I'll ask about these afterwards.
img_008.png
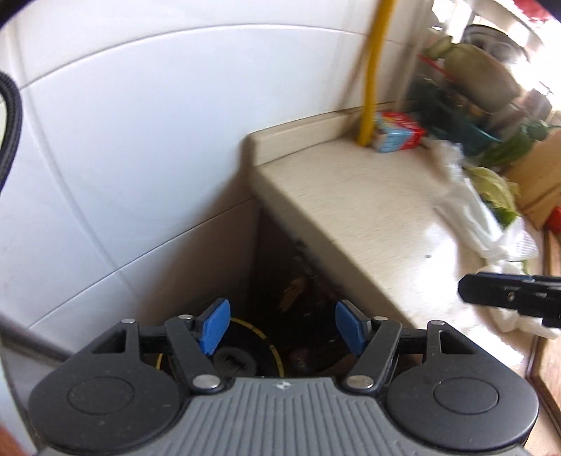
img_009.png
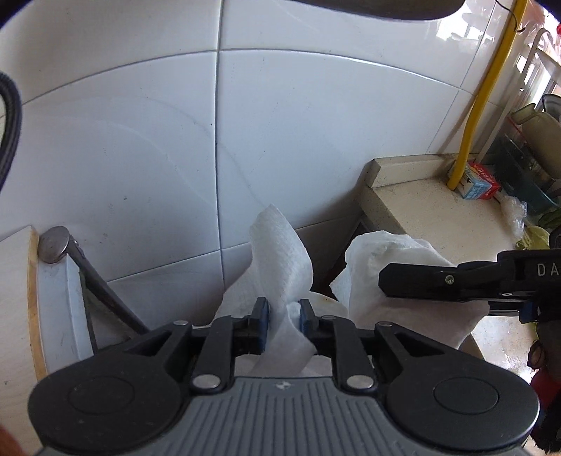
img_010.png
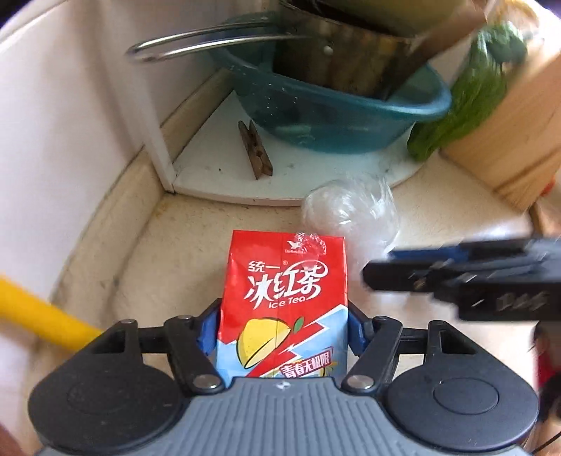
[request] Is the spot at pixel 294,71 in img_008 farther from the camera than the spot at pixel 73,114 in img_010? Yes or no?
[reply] Yes.
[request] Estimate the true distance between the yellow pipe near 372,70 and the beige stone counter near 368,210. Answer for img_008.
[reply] Roughly 8.0 inches.
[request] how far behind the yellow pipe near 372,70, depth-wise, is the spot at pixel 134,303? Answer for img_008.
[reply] Roughly 2.5 inches.
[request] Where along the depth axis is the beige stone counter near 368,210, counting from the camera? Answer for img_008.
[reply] Roughly 11.5 inches.
